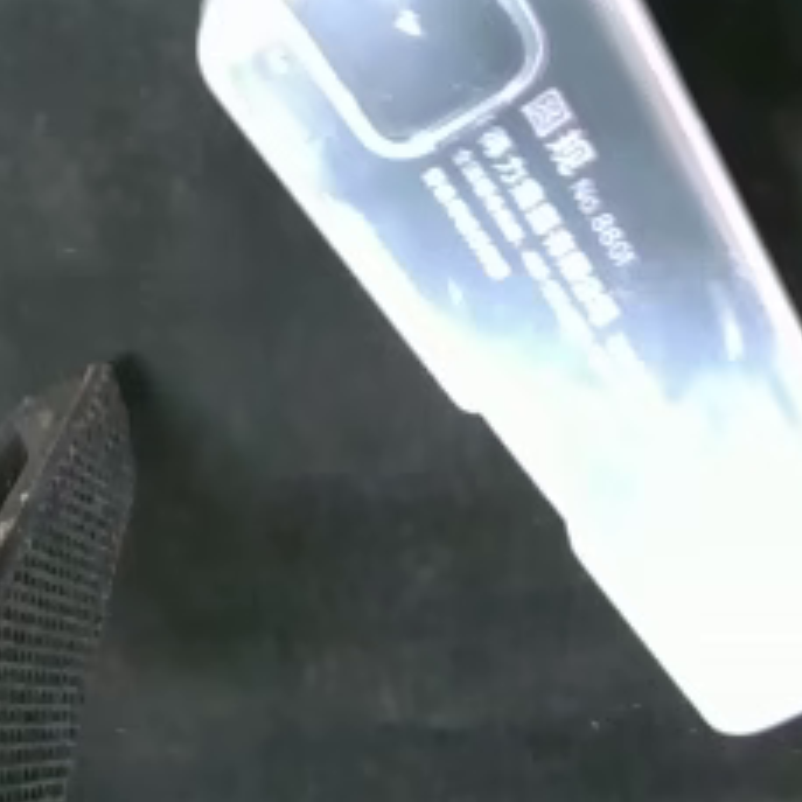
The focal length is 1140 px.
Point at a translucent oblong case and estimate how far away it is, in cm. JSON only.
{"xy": [565, 292], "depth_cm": 11.2}
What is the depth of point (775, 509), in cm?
13.3
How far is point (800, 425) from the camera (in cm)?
12.6
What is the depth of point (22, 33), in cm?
10.4
